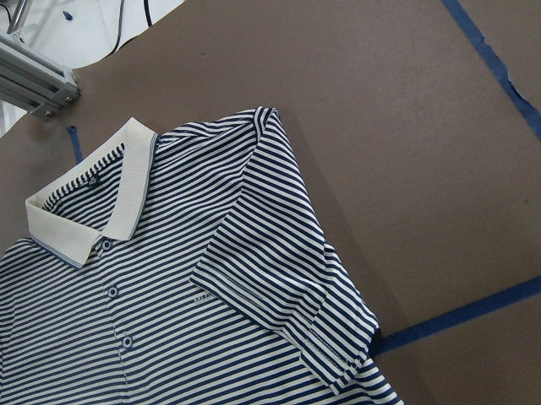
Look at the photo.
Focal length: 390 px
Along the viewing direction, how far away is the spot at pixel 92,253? Approximately 16.0in
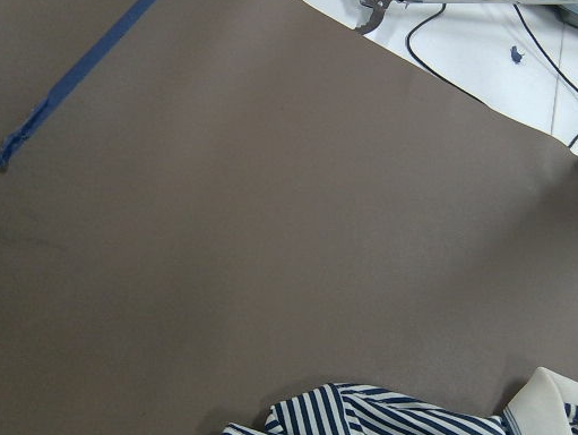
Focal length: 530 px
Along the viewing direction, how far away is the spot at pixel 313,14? Approximately 17.1in
